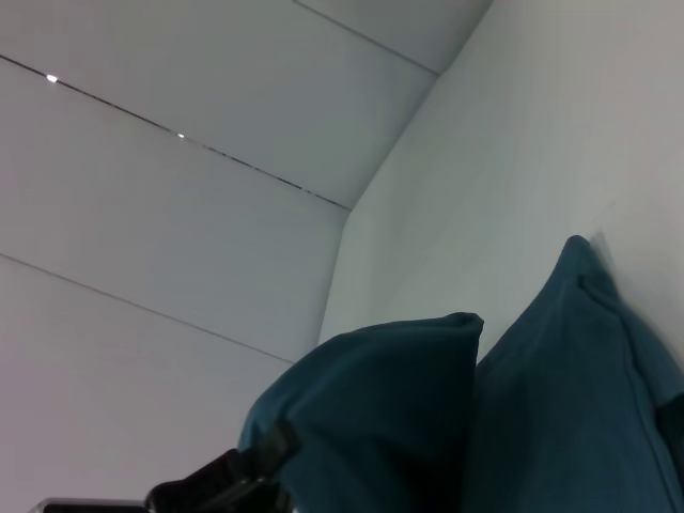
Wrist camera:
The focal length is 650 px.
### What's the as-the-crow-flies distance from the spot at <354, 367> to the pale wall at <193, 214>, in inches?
33.1 in

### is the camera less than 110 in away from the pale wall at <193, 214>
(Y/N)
Y

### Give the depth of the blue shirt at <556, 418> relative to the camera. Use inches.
15.9 in

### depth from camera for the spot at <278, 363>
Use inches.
43.4 in

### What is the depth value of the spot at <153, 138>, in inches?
47.4 in

